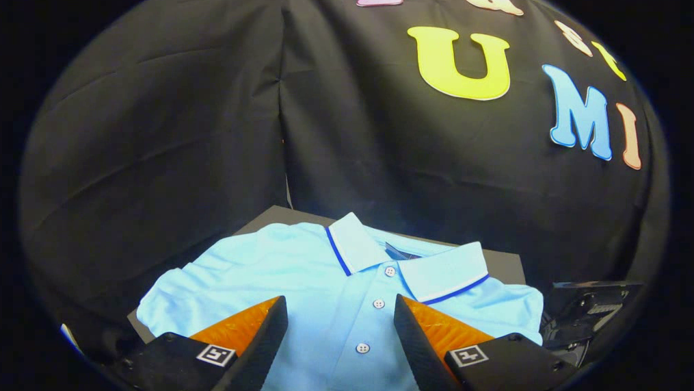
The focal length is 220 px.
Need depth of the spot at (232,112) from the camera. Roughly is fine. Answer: 59cm
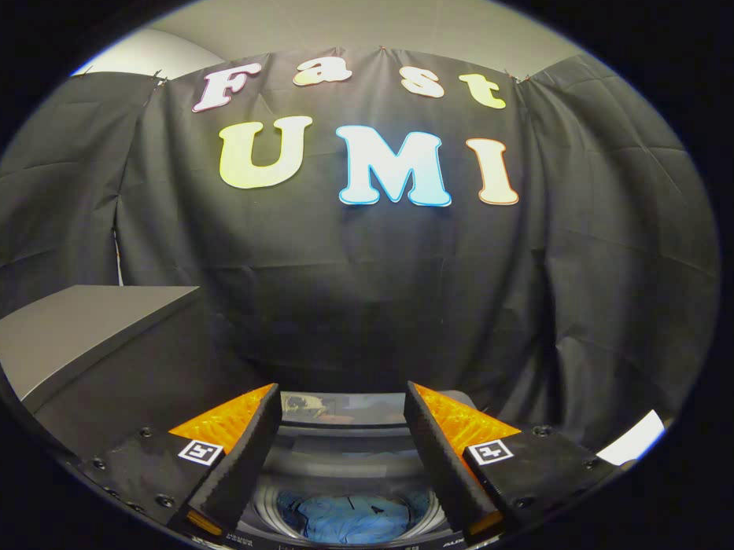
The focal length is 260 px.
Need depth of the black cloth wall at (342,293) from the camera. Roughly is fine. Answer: 76cm
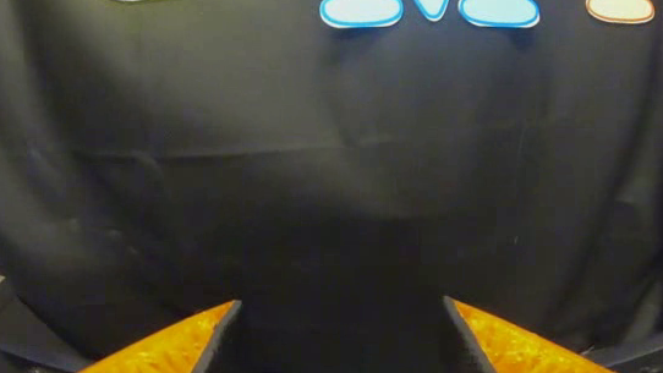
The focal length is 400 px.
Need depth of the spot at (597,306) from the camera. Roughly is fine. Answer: 75cm
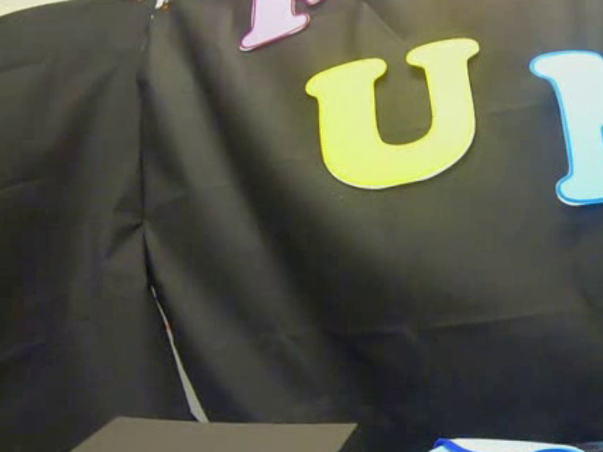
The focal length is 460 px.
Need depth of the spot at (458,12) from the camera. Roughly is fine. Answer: 81cm
